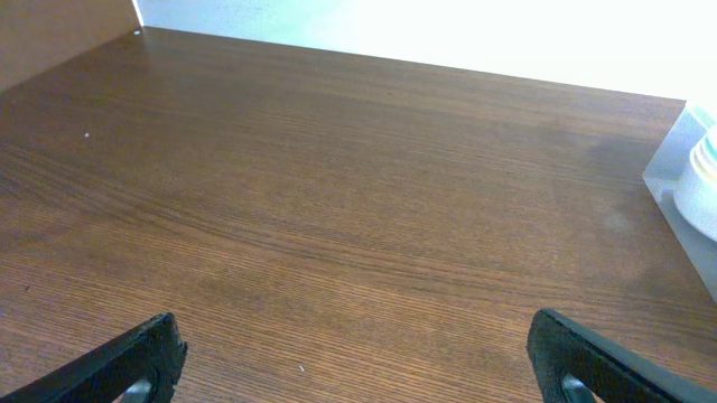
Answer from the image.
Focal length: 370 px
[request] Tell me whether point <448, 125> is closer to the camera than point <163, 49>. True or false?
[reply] True.
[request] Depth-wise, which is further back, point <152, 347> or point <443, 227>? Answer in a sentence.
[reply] My answer is point <443, 227>.
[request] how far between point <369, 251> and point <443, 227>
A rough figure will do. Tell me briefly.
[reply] Approximately 0.07 m.
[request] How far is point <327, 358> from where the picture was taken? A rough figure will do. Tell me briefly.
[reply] 0.23 m or so.
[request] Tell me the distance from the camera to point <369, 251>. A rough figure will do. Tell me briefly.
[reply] Roughly 0.30 m.
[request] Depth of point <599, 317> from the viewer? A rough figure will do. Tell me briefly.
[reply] Around 0.26 m.
